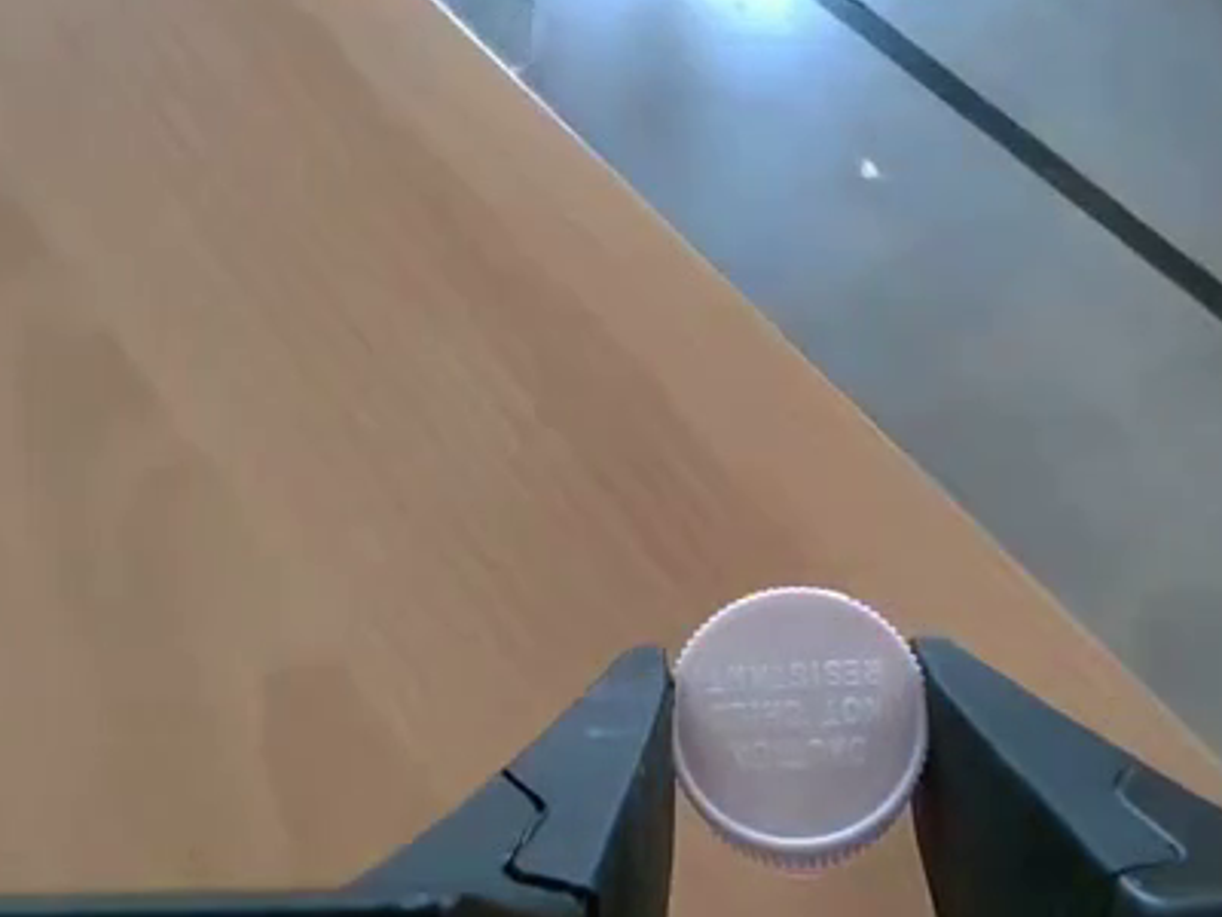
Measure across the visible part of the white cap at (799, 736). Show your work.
Real span ≈ 2.8 cm
Edges: (795, 587), (804, 868)
Apparent span = √((804 - 795)² + (868 - 587)²) = 281 px
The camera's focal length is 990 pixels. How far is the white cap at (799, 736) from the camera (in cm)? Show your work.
Distance from the camera = focal length × real span / apparent span = 990 × 2.8 / 281 = 9.9 cm
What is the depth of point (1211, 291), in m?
1.628
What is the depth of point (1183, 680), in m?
1.282
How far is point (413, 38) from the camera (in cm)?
26.4
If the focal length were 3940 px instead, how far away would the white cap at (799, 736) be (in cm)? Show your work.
Distance from the camera = focal length × real span / apparent span = 3940 × 2.8 / 281 = 39.3 cm
